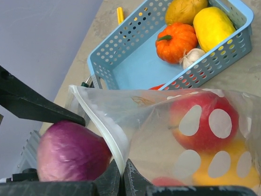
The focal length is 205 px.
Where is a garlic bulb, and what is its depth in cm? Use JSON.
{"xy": [191, 57], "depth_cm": 36.9}
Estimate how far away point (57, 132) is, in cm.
16.5
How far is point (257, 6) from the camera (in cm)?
36.8
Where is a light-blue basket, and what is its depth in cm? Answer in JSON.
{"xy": [135, 66], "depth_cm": 50.5}
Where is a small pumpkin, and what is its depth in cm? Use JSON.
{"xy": [176, 41], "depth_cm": 39.1}
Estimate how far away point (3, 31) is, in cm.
55.9
